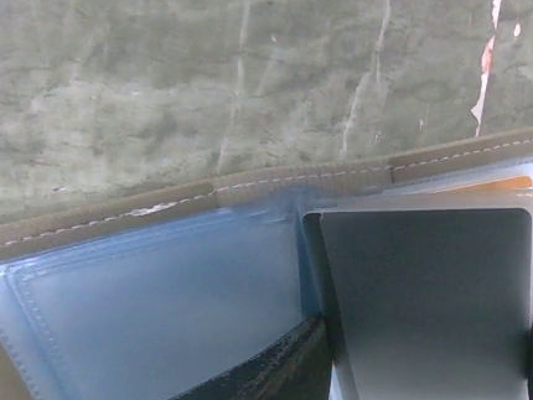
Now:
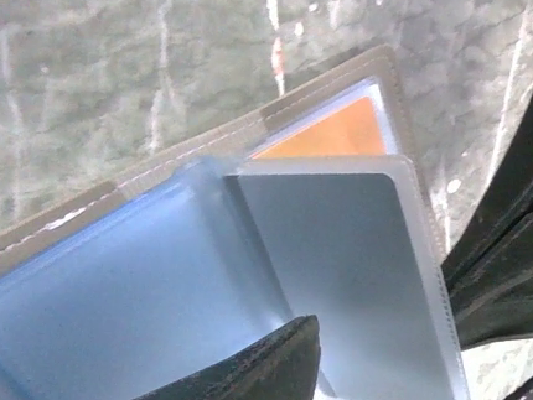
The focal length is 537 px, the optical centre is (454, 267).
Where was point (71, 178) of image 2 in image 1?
[270, 143]
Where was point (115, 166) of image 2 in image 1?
[310, 138]
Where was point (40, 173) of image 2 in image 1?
[245, 134]
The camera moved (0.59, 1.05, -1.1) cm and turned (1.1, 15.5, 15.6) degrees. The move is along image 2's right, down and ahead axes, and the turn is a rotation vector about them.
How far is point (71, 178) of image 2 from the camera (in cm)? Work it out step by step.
In image 1: (270, 143)
Lens distortion: too large to triangulate
Depth by eye ≈ 12.4 cm
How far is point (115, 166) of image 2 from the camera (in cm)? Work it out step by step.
In image 1: (310, 138)
Lens distortion: small
Without the rotation = (310, 138) rotated by (-1.1, -15.5, -15.6) degrees = (107, 203)
Shift in y = 203 - 166 = 37 px
Pixels from centre = 203 - 267 = -64 px
Depth = (focal length · move down - pixels from centre · move ahead) / shift = (537 · 1.05 - (-64) · (-1.1)) / 37 = (563.85 - 70.4) / 37 = 493.45 / 37 = 13.3 cm
